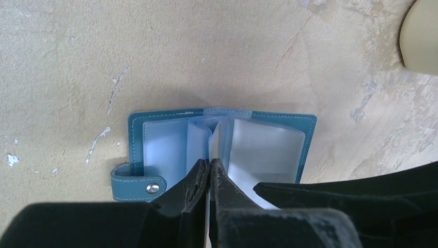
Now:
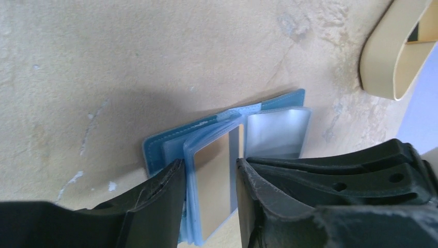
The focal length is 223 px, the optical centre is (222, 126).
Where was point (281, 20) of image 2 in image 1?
out of view
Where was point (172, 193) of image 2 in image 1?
on the gripper
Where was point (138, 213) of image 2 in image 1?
on the gripper
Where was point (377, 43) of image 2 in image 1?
[422, 10]
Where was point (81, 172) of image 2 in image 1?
[109, 128]
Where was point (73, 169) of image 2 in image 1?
[102, 124]
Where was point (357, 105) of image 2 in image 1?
[397, 84]
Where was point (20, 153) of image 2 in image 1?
[64, 107]
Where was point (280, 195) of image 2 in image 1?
on the gripper
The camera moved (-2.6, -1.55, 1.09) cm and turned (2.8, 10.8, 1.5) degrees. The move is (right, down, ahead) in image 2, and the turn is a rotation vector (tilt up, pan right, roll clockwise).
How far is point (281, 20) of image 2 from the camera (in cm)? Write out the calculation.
Match in image 1: out of view, so can't triangulate
Depth ≈ 18.3 cm
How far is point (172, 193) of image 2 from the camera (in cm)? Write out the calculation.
Match in image 1: it moves with the camera, so can't triangulate
Depth ≈ 10.1 cm
